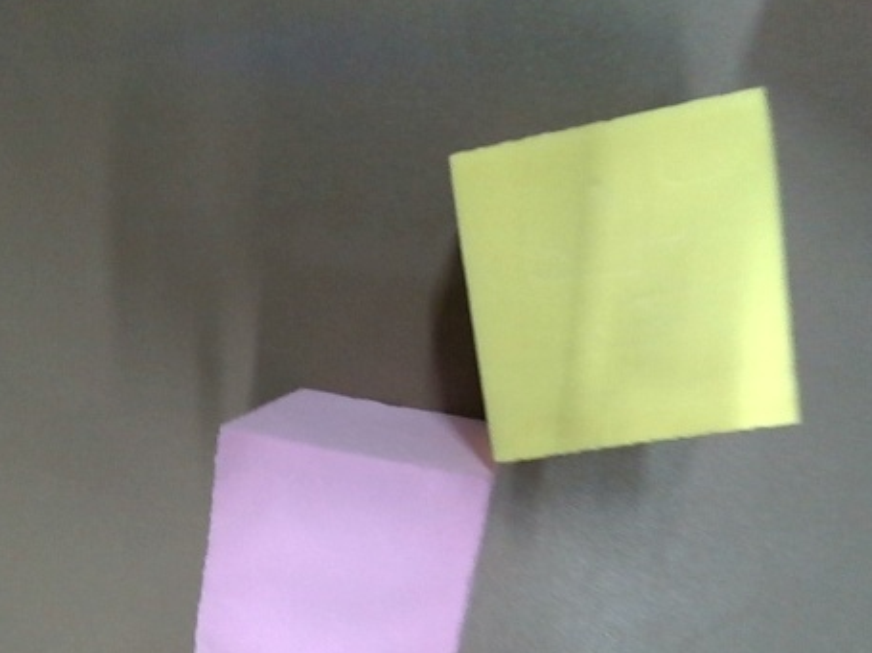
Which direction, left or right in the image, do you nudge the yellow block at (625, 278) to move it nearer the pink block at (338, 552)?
Left
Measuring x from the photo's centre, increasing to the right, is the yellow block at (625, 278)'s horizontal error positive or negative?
Positive
